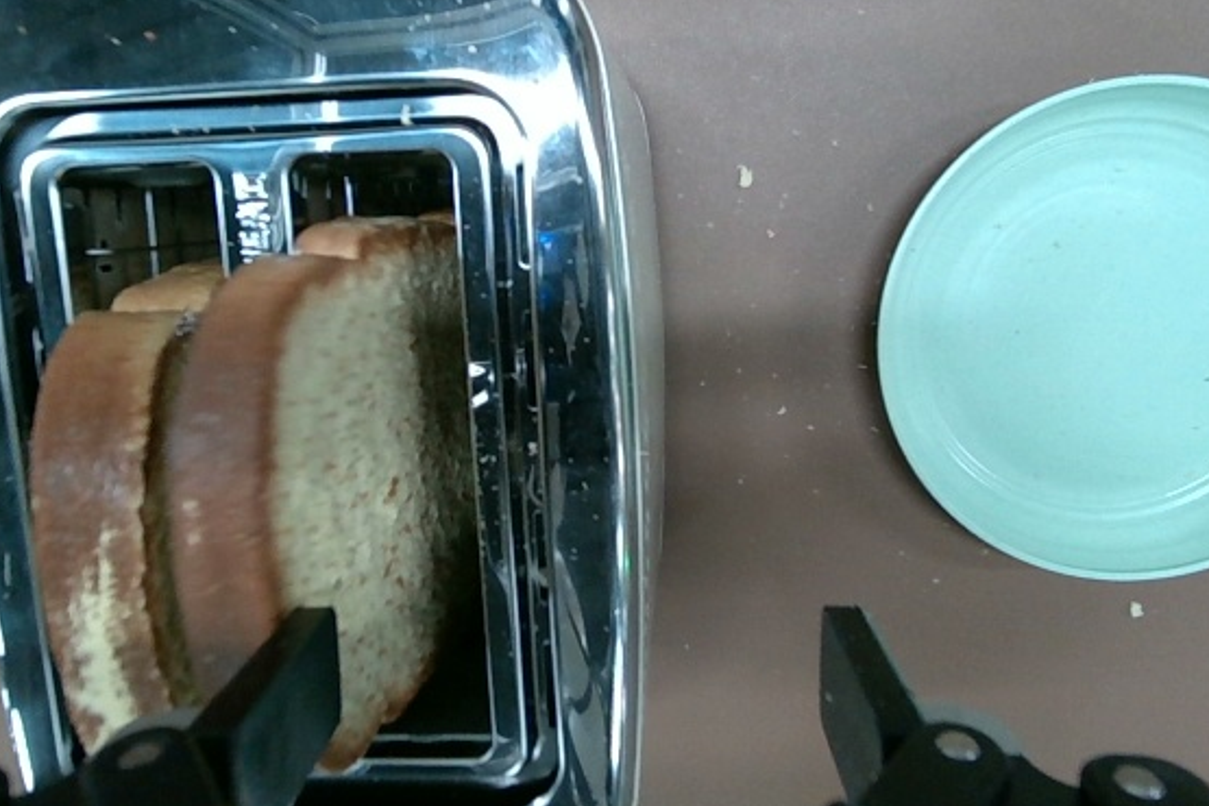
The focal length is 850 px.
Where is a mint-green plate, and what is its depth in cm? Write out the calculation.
Location: (1103, 303)
Opposite edges: (1101, 83), (1101, 576)
Size in pixels = 576 - 83 = 493 px
Actual size ~ 19.8 cm
Depth = focal length * actual size / size in pixels = 850 * 19.8 / 493 = 34.1 cm
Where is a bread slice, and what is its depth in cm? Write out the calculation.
Location: (96, 528)
Opposite edges: (34, 532), (162, 530)
Size in pixels = sqrt((162 - 34)**2 + (532 - 530)**2) = 128 px
Actual size ~ 2.2 cm
Depth = focal length * actual size / size in pixels = 850 * 2.2 / 128 = 14.6 cm
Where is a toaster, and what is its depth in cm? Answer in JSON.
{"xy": [199, 75], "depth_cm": 17.4}
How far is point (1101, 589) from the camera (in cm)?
36.4
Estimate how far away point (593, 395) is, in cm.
18.1
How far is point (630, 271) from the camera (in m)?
0.192
